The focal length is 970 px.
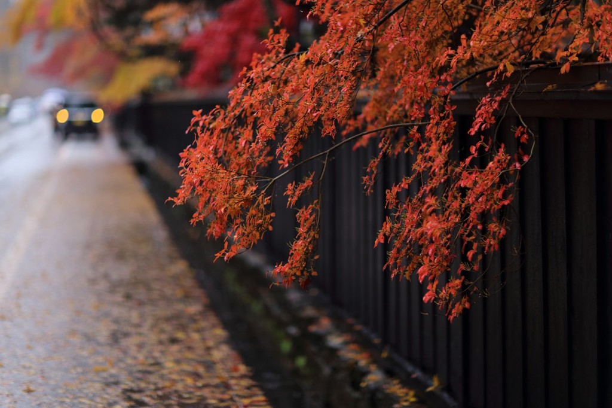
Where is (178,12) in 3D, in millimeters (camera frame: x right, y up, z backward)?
(-2810, 4225, -21438)

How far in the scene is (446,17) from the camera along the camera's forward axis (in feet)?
17.8

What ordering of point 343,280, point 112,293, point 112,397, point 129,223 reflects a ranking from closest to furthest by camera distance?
point 112,397, point 343,280, point 112,293, point 129,223

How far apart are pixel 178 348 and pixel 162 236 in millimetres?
7954

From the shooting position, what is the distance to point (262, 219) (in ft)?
16.8

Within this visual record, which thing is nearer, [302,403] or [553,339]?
[553,339]

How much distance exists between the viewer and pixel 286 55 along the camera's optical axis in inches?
213

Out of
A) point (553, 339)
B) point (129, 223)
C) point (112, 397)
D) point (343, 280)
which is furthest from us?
point (129, 223)

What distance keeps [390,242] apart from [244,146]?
211 cm

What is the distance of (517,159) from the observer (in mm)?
4992

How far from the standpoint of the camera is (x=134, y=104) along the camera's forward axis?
4788cm

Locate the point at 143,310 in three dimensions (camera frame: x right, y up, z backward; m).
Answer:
(-1.72, -1.12, -10.26)

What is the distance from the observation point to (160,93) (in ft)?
123

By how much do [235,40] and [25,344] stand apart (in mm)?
9146

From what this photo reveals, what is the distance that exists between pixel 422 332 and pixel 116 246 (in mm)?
9067

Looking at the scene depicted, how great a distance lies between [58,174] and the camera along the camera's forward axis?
29.8 metres

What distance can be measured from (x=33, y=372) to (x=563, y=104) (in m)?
4.88

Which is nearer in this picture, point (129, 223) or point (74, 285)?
point (74, 285)

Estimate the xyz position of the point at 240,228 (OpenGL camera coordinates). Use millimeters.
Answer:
(-344, -127, -5094)

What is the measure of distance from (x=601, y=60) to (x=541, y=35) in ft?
1.88

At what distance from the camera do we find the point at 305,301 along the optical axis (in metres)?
9.22

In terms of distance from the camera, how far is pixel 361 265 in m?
8.03

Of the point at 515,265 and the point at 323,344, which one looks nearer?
the point at 515,265
